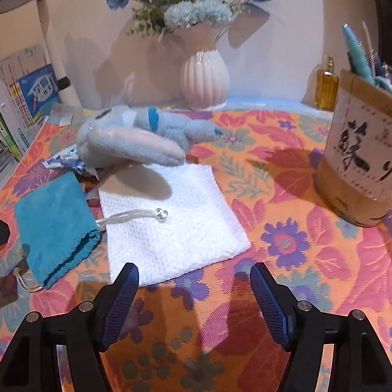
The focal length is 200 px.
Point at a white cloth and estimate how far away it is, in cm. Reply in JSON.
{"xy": [173, 221], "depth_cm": 14.4}
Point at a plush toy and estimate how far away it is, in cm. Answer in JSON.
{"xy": [132, 137], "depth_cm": 10.6}
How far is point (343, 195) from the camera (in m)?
0.14
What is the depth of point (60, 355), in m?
0.10
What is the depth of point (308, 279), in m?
0.12
